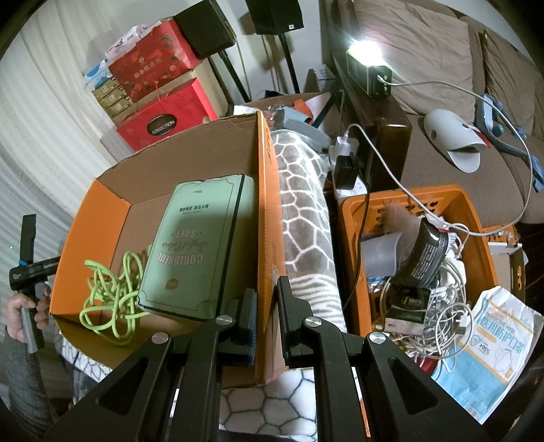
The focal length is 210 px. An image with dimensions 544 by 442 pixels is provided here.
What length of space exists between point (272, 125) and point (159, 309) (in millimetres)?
614

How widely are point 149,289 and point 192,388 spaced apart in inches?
4.51

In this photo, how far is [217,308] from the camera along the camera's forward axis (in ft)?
0.389

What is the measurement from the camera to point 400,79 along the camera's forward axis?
46.1 cm

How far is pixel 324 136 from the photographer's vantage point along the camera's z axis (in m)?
0.525

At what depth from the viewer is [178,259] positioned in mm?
143

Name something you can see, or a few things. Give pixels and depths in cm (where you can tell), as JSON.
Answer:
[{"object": "orange cardboard box", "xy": [264, 204], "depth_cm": 13.2}, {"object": "green cord", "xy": [109, 299]}, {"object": "packet", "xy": [493, 347]}, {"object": "pale green notebook", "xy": [194, 245], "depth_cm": 14.6}]

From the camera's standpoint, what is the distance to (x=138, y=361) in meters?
0.049

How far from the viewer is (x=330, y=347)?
0.203ft

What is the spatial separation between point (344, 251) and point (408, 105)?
62.0 cm

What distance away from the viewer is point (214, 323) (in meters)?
0.077

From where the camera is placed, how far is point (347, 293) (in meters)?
0.259

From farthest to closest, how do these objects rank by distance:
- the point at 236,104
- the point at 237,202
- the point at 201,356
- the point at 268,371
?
1. the point at 236,104
2. the point at 237,202
3. the point at 268,371
4. the point at 201,356

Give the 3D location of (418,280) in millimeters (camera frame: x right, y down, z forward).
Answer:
(204, 73, 221)

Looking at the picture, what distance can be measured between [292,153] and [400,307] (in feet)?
0.840

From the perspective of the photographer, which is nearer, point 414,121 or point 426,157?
point 426,157

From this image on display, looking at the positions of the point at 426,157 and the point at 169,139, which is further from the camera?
the point at 426,157

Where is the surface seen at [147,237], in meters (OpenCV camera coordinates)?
(-0.181, 0.017, 0.278)
